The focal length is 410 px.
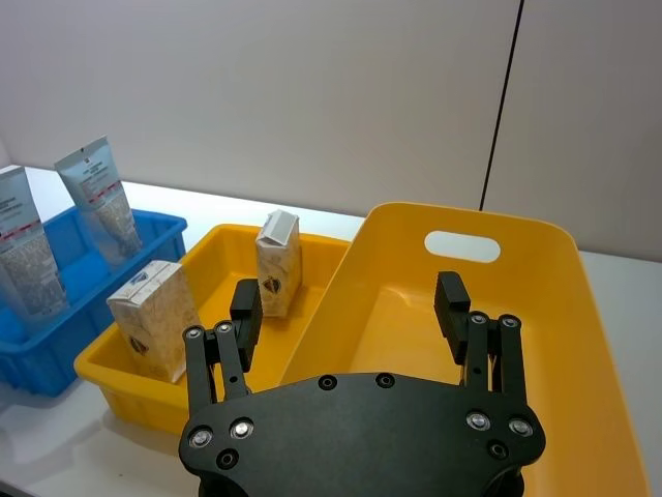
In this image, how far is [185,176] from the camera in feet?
2.390

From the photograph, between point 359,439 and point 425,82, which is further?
point 425,82

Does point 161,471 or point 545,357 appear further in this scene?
point 545,357

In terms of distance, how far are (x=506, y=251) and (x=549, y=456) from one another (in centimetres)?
19.9

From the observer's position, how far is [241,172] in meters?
0.688

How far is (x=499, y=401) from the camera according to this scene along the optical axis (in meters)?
0.115

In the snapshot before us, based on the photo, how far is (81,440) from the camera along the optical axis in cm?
34.5

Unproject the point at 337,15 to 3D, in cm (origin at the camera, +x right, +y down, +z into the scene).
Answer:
(0.7, -29.4, 51.2)

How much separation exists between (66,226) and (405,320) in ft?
1.518

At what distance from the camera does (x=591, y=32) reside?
43.9 centimetres

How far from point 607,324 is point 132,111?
0.759m

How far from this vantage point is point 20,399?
37.7cm

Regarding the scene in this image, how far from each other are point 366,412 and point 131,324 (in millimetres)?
291

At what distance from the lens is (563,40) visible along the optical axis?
45.1 centimetres

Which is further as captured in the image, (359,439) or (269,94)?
(269,94)

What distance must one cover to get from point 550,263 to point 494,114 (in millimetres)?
221

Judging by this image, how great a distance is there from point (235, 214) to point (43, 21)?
0.428 meters

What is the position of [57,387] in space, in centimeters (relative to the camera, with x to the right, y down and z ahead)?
(-25.8, 13.2, 37.7)

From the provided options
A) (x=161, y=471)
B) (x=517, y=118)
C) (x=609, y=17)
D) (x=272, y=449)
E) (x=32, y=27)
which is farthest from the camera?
(x=32, y=27)

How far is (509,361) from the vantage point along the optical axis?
0.471 feet

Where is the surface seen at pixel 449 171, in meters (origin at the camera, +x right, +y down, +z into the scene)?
(0.167, -0.108, 0.580)

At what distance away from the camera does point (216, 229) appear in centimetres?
49.7

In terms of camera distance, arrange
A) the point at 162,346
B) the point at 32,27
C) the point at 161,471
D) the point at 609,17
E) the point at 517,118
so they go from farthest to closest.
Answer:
1. the point at 32,27
2. the point at 517,118
3. the point at 609,17
4. the point at 162,346
5. the point at 161,471
